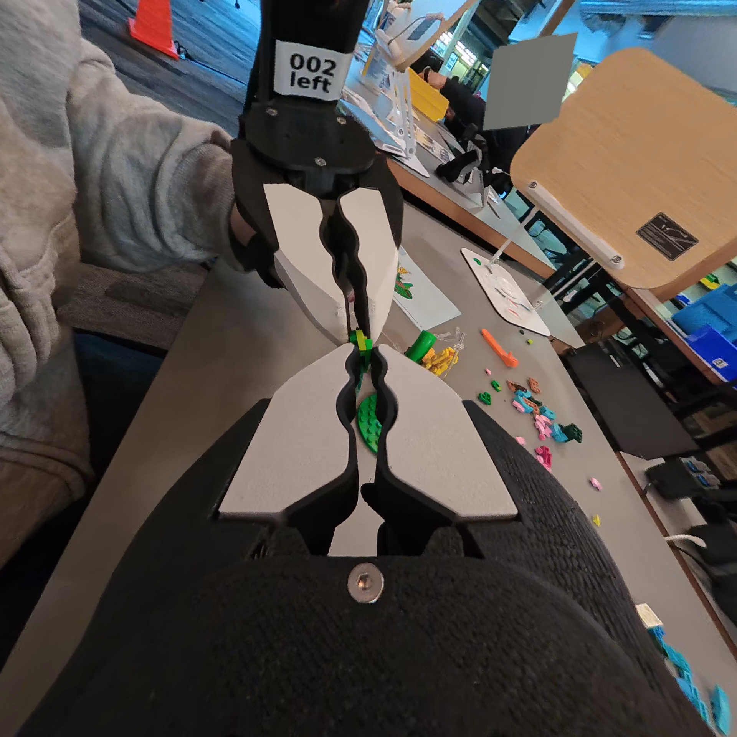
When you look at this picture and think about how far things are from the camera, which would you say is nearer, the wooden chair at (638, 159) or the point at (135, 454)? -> the point at (135, 454)
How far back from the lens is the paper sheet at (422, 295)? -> approx. 45.0 centimetres
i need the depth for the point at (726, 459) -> approx. 159.5 centimetres
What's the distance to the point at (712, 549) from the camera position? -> approx. 39.9 centimetres
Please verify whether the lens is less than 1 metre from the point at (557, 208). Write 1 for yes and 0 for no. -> 1
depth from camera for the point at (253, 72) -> approx. 107.9 centimetres
